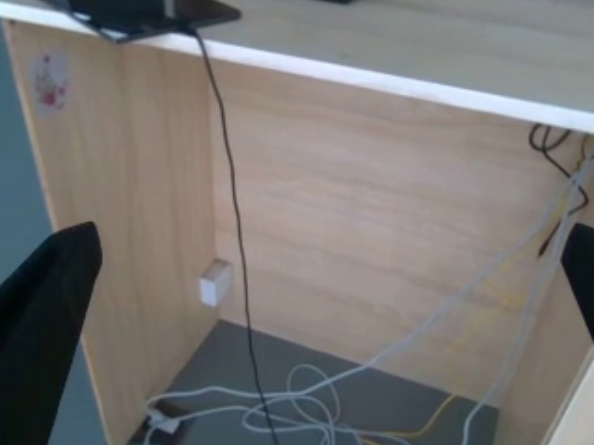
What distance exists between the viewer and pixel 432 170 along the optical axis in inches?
44.39

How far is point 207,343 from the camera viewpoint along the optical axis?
4.898 feet

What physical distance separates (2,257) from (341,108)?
1110 millimetres

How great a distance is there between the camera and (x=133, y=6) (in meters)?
0.69

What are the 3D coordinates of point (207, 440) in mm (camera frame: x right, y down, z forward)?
(-193, 466, 1283)

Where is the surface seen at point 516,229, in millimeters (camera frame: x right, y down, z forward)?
(398, 15, 1127)

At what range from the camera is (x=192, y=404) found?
1.35m

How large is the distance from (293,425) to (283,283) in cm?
31.8

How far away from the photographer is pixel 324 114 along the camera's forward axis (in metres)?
1.15

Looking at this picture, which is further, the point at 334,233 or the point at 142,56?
the point at 334,233

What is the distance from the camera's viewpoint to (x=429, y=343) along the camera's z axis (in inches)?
53.08

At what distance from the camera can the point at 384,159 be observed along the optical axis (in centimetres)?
115.2

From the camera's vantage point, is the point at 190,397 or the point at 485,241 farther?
the point at 190,397

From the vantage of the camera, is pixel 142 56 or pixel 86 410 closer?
pixel 142 56

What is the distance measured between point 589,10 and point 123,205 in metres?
0.76

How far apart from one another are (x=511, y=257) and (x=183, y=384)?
770 millimetres

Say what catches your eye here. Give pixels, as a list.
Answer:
- cables (311, 423)

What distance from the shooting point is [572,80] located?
597 millimetres
